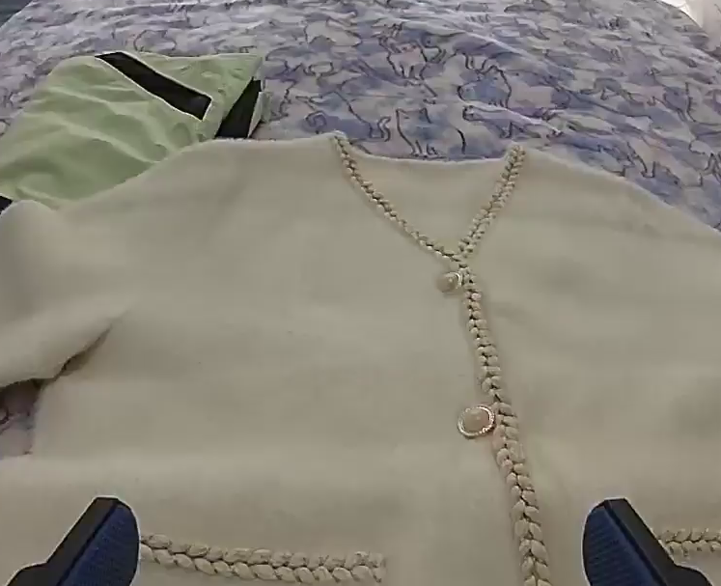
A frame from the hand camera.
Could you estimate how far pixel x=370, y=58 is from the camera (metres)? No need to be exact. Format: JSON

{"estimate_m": 0.75}

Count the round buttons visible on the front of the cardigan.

There are two round buttons visible.

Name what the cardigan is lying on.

A cat-patterned bed cover

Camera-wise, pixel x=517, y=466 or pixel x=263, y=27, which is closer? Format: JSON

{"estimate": "pixel x=517, y=466"}

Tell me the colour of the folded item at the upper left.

The folded item is light green with some black.

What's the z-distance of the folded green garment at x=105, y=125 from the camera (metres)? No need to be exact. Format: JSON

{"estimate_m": 0.56}

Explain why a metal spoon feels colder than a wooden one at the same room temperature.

Metal conducts heat away from your hand faster than wood does.

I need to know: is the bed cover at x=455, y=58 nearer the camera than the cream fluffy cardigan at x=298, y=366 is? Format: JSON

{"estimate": false}

